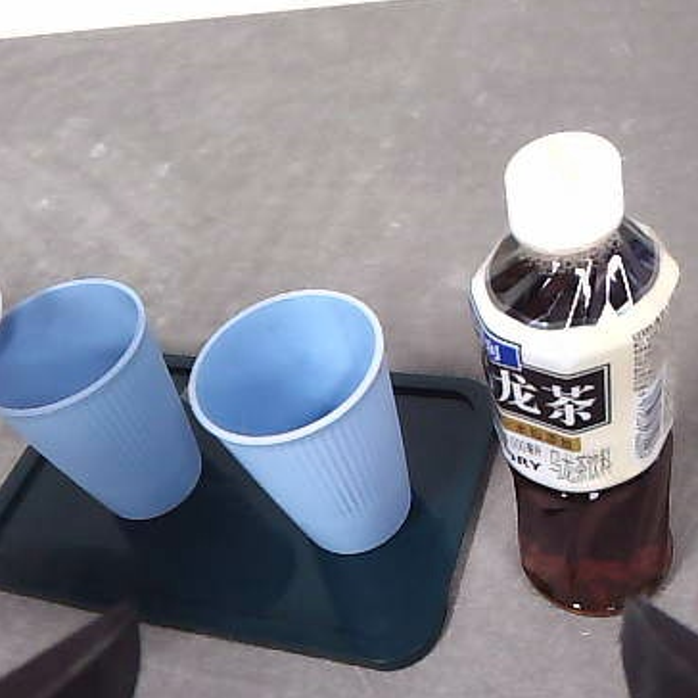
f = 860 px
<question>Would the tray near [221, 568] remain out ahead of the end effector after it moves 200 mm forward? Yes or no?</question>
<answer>yes</answer>
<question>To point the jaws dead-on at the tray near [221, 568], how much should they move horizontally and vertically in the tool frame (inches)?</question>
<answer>3.0 in left, 5.7 in down</answer>
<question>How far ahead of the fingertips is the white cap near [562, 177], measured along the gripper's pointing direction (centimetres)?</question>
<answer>13.0 cm</answer>
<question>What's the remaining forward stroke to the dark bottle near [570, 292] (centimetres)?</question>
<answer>13.2 cm</answer>
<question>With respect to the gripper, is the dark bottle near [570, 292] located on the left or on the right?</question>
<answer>right</answer>
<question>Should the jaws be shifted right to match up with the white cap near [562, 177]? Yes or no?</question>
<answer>yes</answer>
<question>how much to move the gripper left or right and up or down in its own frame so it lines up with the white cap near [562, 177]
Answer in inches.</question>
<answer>1.9 in right, 2.0 in up</answer>
